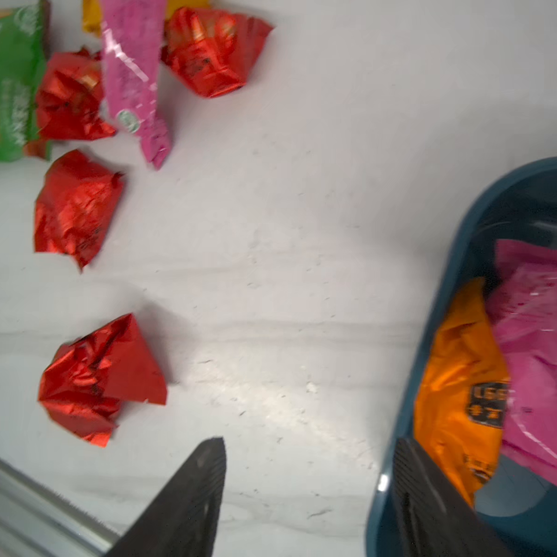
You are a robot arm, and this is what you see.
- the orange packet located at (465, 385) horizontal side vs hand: right
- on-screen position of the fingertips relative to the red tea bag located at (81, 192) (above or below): below
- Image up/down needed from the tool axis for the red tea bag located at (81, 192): up
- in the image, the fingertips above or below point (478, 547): above
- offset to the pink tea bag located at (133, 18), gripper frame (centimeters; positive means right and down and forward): (-11.5, -13.7, 18.2)
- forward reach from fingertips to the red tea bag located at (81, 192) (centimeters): 18.7
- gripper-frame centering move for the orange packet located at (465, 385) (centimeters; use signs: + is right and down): (7.8, 3.0)
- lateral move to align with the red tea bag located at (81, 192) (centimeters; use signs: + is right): -18.6
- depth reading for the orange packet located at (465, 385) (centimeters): 16.0
